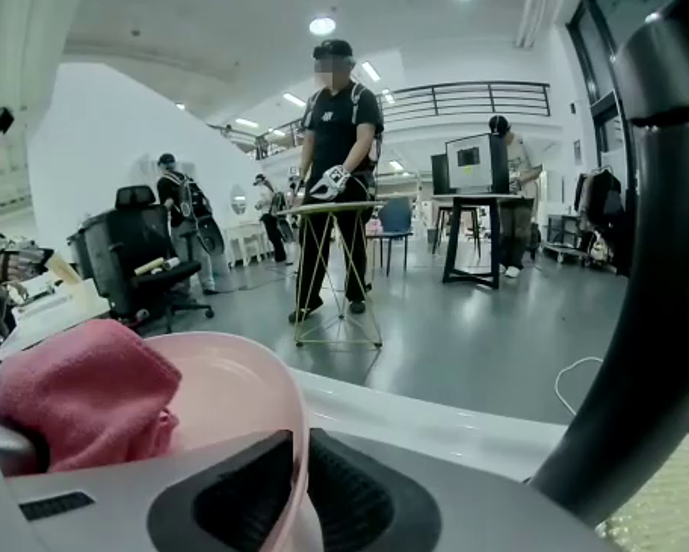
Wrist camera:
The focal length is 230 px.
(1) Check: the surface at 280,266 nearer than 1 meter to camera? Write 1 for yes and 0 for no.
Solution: 0
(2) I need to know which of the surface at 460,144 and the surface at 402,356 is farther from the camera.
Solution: the surface at 460,144
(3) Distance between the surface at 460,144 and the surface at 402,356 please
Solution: 1.86 meters
